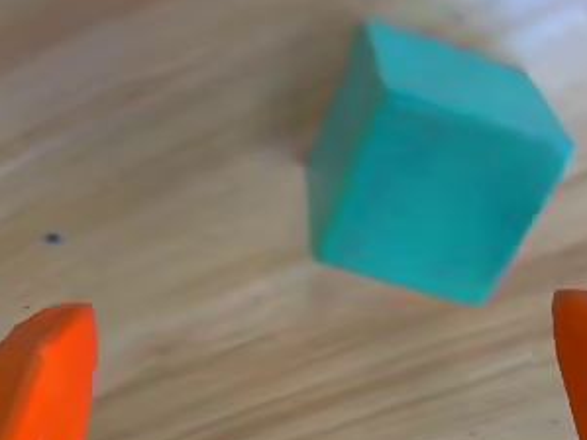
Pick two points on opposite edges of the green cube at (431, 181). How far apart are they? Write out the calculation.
True size ≈ 5.6 cm
Edge pixels: (397, 286), (475, 51)
Size in pixels = √((475 − 397)² + (286 − 51)²) = 248 px
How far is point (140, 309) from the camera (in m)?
0.221
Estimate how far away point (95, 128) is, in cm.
18.9
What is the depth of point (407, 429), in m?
0.247
